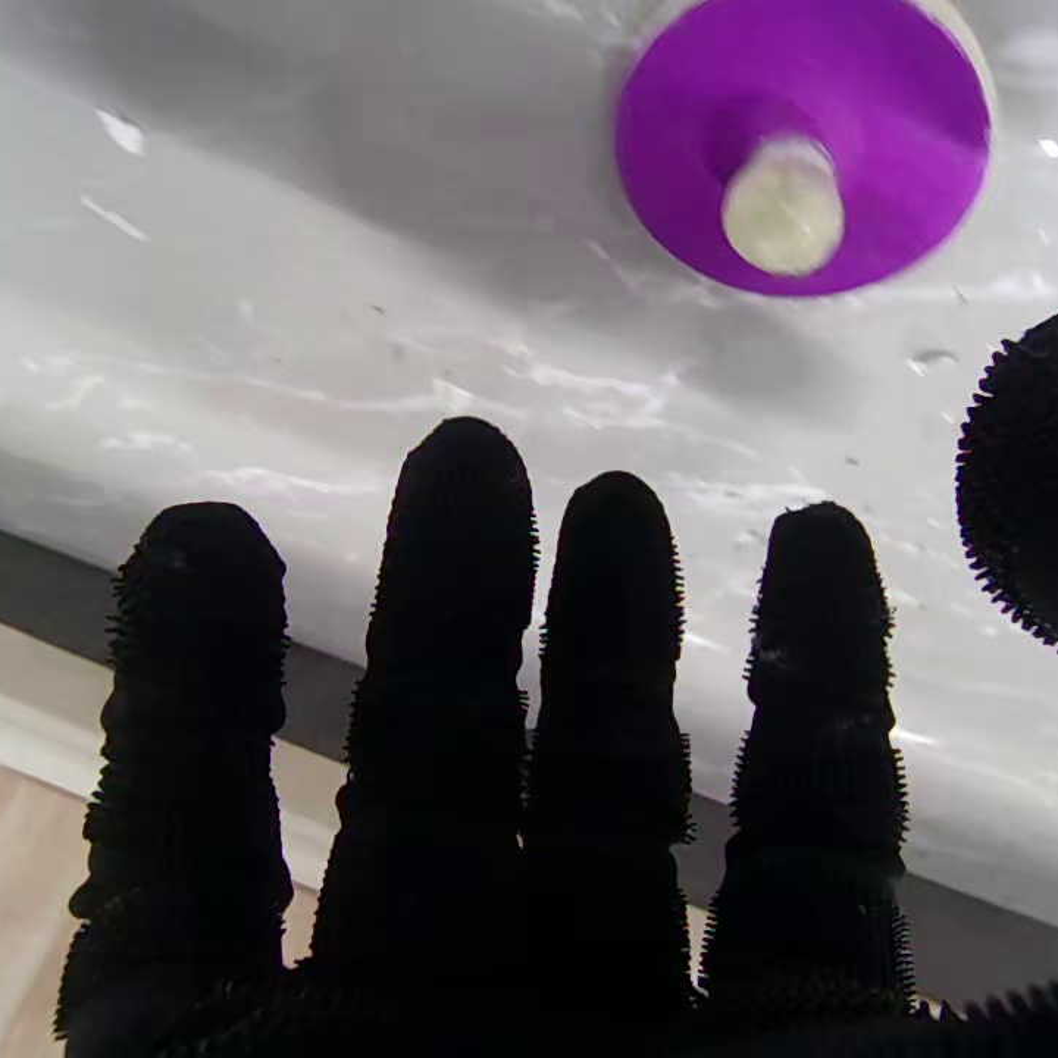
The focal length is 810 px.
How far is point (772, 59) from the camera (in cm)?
8.3
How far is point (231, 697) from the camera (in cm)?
9.6
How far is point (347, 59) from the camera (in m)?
0.10
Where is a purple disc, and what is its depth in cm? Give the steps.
Location: (839, 71)
Edge pixels: (616, 148), (988, 148)
Size in the image = 988 - 616 = 372 px
True size ≈ 4.1 cm
Depth = focal length * true size / size in the image = 810 * 4.1 / 372 = 8.9 cm
